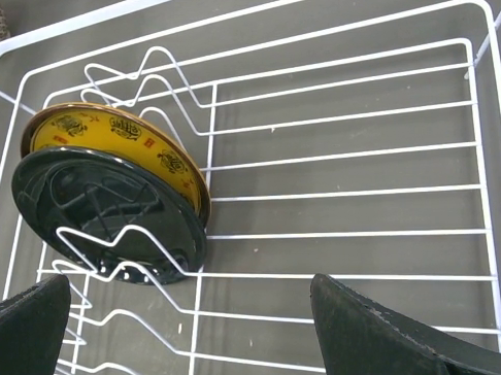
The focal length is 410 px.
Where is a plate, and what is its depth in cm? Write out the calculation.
Position in the image: (89, 126)
Edge pixels: (33, 118), (206, 183)
Span in the image = √((206 - 33)² + (183 - 118)²) = 185 px
True span ≈ 12.6 cm
Distance = focal length · true span / span in the image = 410 · 12.6 / 185 = 27.9 cm
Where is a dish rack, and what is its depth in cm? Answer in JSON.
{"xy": [379, 144], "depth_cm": 30.2}
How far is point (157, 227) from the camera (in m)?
0.280
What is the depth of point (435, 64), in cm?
30.0
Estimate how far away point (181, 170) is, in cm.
28.7
